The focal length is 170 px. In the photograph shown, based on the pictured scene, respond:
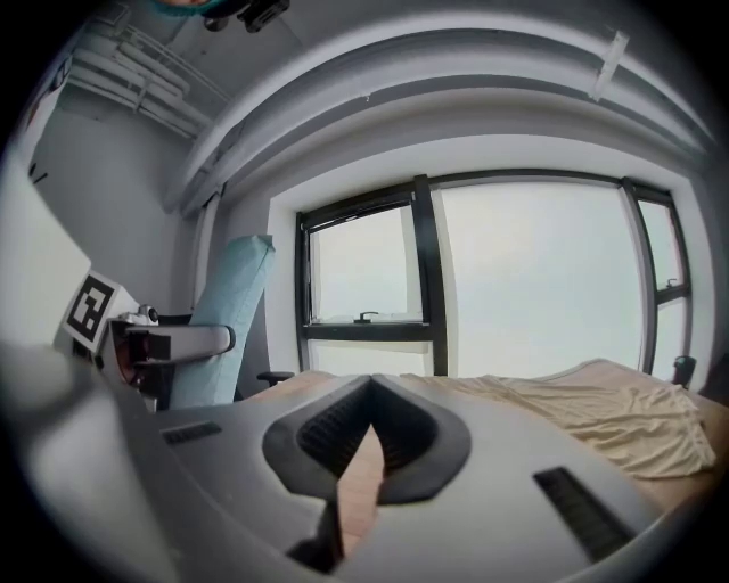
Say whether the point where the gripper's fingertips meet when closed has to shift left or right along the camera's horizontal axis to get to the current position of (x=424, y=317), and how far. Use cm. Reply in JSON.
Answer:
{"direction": "right", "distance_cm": 30.9}

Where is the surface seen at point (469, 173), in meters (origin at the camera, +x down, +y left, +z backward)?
(-0.699, -0.615, -0.842)

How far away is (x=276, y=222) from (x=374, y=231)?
673mm

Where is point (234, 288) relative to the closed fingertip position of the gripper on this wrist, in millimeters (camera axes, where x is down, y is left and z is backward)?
(-53, 129, -41)

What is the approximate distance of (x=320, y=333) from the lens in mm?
1149

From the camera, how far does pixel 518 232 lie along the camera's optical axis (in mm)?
783

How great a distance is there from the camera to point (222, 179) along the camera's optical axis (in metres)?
0.88

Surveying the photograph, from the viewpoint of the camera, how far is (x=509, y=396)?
371 mm

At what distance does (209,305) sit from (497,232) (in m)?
1.19

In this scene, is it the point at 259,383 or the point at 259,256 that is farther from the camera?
the point at 259,383

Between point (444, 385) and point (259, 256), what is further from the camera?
point (444, 385)

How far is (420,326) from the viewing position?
906 mm

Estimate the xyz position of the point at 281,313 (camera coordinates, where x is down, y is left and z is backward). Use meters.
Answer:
(0.164, 0.560, -1.036)

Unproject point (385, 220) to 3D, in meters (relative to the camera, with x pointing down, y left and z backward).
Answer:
(-0.446, -0.111, -1.076)

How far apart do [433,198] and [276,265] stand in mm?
1081

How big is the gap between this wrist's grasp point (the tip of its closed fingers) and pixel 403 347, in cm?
94.3

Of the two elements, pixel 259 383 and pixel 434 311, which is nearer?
pixel 434 311

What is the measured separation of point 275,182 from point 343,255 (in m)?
0.72

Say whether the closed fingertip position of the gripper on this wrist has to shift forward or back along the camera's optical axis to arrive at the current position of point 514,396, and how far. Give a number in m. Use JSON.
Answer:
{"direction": "forward", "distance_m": 0.258}

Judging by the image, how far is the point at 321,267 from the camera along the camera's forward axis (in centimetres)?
124.4

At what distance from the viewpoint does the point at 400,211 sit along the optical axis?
104.1 cm

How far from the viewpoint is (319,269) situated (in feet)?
4.09

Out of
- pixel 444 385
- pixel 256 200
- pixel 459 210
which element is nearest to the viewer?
pixel 444 385

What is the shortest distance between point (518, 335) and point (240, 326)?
1.16 m

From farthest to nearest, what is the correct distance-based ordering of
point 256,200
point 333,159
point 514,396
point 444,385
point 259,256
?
point 256,200 > point 333,159 > point 444,385 > point 514,396 > point 259,256

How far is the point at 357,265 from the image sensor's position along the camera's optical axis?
3.730ft

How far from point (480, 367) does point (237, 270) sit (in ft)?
3.69
